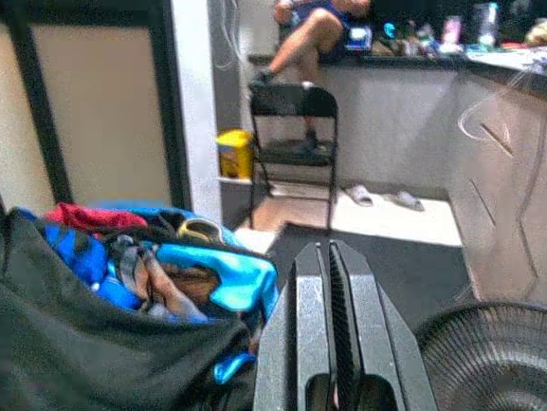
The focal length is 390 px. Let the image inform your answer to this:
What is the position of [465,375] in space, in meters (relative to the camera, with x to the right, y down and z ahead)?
(0.247, 0.218, 0.487)

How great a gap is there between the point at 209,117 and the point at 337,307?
117.6 centimetres

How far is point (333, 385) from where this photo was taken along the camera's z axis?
2.64 inches

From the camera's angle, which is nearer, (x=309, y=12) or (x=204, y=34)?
(x=204, y=34)

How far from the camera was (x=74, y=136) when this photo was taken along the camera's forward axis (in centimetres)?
89.5

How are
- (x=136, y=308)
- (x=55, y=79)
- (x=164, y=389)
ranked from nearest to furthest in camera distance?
(x=164, y=389), (x=136, y=308), (x=55, y=79)

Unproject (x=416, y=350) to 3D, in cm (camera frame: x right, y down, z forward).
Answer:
(2.8, 2.8, 7.3)

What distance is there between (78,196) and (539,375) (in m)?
0.948

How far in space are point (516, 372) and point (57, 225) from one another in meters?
0.531

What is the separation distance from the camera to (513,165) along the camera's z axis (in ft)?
3.604

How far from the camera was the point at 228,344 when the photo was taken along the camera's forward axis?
235 millimetres

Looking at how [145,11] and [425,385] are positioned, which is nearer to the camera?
[425,385]

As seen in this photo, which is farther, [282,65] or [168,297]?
[282,65]

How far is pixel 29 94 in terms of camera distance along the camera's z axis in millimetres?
828

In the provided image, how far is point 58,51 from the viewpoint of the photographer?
839mm

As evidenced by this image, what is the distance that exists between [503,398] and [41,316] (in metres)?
0.512

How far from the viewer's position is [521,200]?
1.005 metres

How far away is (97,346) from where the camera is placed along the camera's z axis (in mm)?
227

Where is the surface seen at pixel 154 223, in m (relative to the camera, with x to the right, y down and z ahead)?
(-0.107, 0.016, 0.349)

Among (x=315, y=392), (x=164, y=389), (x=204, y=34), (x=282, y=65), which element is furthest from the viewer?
(x=282, y=65)

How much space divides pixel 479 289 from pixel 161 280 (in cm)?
129.9

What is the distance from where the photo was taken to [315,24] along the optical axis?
1577mm

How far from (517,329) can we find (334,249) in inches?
19.49
